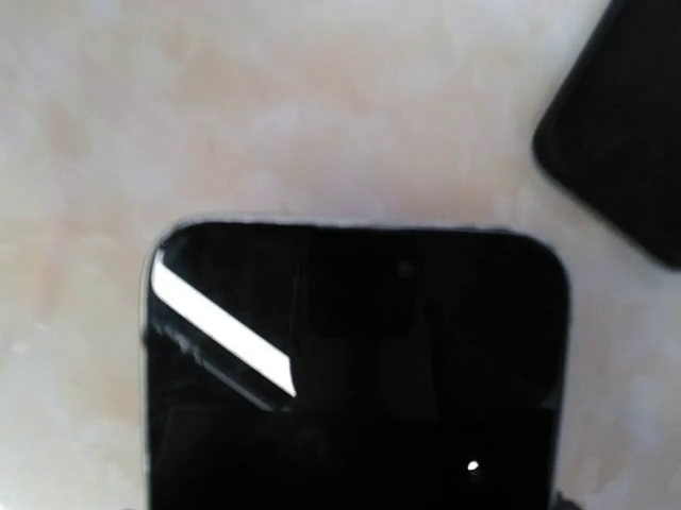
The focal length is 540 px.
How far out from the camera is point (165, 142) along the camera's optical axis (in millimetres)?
159

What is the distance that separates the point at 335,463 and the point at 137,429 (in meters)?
0.080

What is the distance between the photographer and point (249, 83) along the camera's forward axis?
0.167m

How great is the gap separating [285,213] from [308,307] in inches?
3.11

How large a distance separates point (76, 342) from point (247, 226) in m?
0.090

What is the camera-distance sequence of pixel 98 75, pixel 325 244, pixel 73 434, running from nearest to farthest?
1. pixel 325 244
2. pixel 73 434
3. pixel 98 75

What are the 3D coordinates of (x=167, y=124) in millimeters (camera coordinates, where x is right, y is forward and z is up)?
(-52, 161, 40)

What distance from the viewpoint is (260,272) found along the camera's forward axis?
0.084 meters

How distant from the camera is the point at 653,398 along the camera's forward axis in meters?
0.161

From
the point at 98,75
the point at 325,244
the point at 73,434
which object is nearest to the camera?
the point at 325,244

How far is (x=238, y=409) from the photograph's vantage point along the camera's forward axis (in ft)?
0.278

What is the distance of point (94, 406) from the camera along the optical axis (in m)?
0.141

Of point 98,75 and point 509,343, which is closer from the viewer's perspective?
point 509,343

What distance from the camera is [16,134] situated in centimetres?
15.4

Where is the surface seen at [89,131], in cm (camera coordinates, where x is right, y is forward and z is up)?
(-7.6, 15.7, 3.8)

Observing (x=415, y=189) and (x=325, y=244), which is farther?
(x=415, y=189)

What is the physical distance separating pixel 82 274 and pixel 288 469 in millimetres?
96

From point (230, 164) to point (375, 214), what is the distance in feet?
0.151

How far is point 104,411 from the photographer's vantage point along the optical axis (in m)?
0.141

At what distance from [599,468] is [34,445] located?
0.555 feet

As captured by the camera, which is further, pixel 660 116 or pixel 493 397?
pixel 660 116

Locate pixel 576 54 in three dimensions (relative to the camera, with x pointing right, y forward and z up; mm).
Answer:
(90, 185, 75)

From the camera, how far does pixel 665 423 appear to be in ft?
0.523
